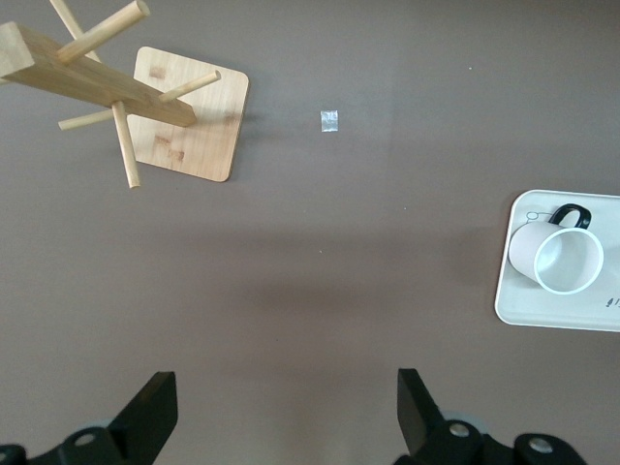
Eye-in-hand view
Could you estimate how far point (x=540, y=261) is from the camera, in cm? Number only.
59.8
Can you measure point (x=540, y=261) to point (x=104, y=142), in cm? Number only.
70.2
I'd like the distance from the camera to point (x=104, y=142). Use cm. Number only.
55.9
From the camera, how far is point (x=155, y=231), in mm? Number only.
584
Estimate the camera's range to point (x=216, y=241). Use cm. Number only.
58.8
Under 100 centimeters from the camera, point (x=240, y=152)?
yep
